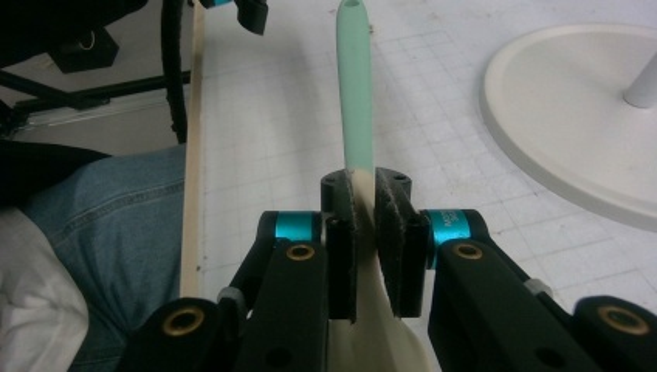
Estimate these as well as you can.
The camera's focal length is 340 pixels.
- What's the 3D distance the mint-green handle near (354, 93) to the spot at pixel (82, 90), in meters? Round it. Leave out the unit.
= 1.64
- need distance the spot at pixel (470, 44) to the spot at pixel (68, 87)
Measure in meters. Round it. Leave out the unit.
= 1.73
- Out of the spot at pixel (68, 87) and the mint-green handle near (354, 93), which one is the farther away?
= spot at pixel (68, 87)
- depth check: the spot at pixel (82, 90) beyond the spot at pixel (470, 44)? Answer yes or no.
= Yes
